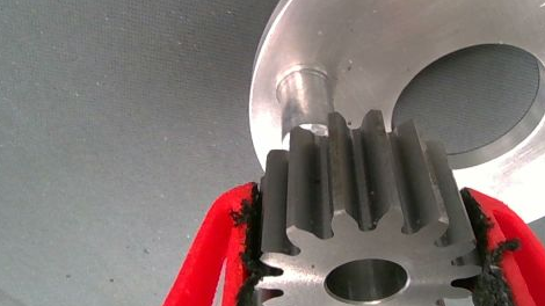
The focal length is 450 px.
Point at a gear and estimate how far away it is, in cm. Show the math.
Location: (369, 239)
Edge pixels: (263, 219), (469, 226)
Span in pixels = sqrt((469 - 263)**2 + (226 - 219)**2) = 206 px
Actual span ~ 3.6 cm
Depth = focal length * actual span / span in pixels = 450 * 3.6 / 206 = 7.9 cm
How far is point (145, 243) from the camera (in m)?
0.17
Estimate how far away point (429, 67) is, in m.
0.14
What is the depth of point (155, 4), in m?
0.12
